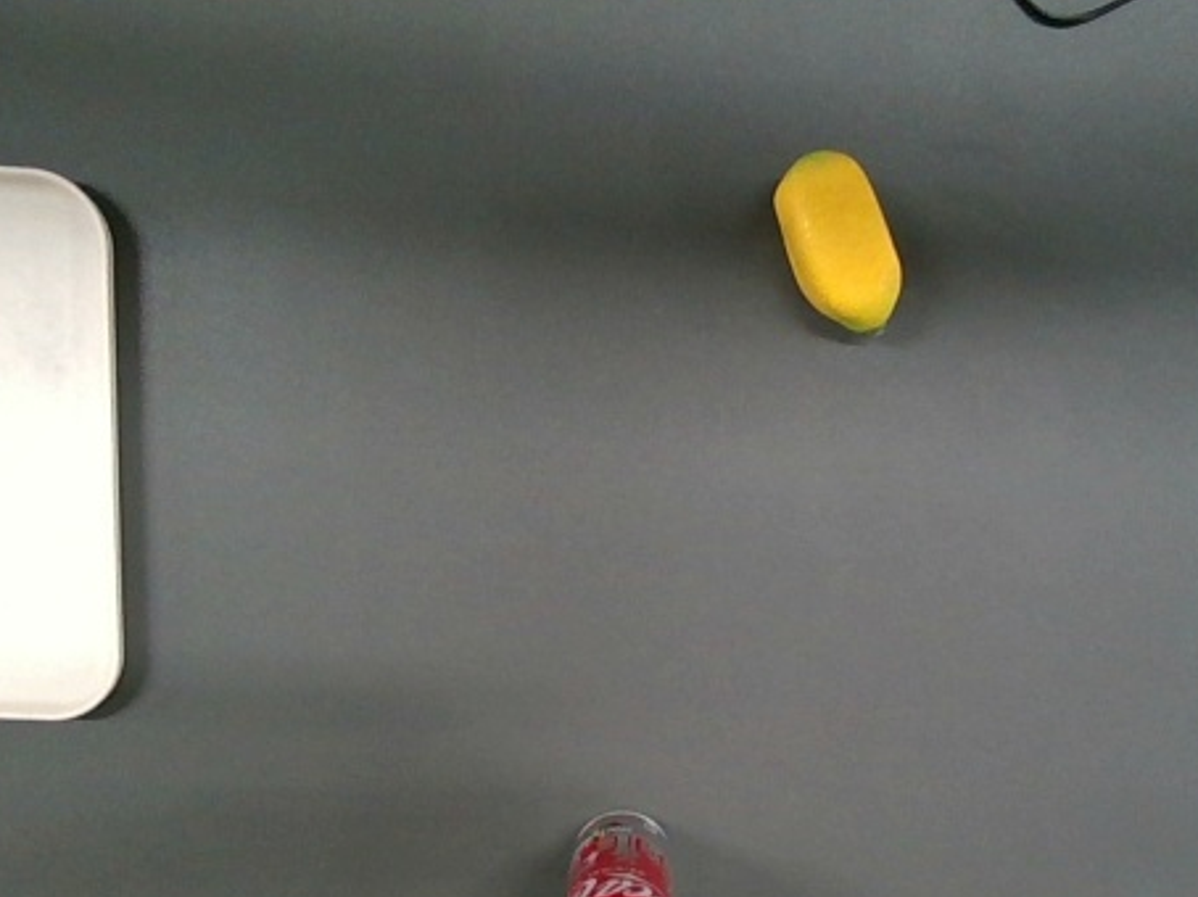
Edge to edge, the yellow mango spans 4.5 centimetres.
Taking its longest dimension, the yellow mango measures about 8.3 centimetres.
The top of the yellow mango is 6.7 centimetres above the tabletop.
